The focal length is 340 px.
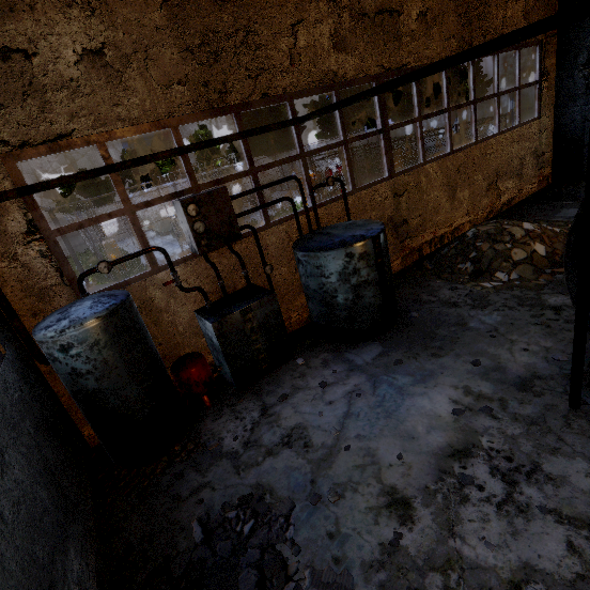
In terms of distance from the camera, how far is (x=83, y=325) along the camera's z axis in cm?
460

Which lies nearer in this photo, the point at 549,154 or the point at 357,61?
the point at 357,61

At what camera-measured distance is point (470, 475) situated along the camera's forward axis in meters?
4.23

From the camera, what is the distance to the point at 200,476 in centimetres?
515

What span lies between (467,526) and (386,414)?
71.8 inches

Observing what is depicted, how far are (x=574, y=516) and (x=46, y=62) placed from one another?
8.75 m

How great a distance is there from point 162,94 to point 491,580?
25.7 ft

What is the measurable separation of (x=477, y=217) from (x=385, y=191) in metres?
4.64

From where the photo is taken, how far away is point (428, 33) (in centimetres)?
900

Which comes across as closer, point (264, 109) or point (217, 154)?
point (264, 109)

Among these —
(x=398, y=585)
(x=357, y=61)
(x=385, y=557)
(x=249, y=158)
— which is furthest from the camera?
(x=357, y=61)

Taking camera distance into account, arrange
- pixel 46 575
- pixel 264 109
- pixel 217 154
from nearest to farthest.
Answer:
pixel 46 575
pixel 264 109
pixel 217 154

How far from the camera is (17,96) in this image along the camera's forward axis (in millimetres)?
4803

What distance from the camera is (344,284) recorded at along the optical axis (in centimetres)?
681

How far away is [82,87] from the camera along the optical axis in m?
5.21

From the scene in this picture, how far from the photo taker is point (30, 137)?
4.97 m

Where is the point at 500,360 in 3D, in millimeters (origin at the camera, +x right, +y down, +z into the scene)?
(3430, 1103, 5866)

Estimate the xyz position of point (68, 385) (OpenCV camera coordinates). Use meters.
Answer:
(-3.35, 1.34, 4.93)

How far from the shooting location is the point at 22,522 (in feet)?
9.64

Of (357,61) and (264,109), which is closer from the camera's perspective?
(357,61)

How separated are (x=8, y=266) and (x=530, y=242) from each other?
10.8 metres

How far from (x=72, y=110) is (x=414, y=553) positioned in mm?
7454

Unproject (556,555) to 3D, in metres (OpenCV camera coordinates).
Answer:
(2.47, 2.47, 3.35)
